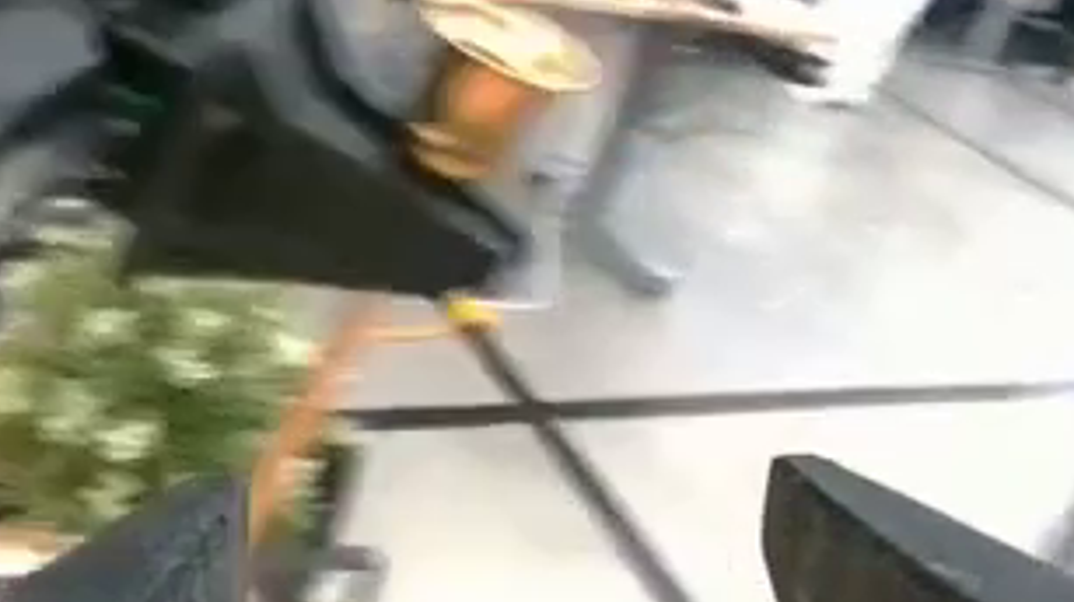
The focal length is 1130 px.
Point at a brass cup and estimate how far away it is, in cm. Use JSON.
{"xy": [512, 64], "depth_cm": 20.8}
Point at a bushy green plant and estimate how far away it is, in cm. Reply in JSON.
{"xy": [138, 372], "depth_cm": 48.9}
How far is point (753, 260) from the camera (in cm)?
348.9
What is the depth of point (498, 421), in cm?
240.1
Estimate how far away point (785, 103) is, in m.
5.190
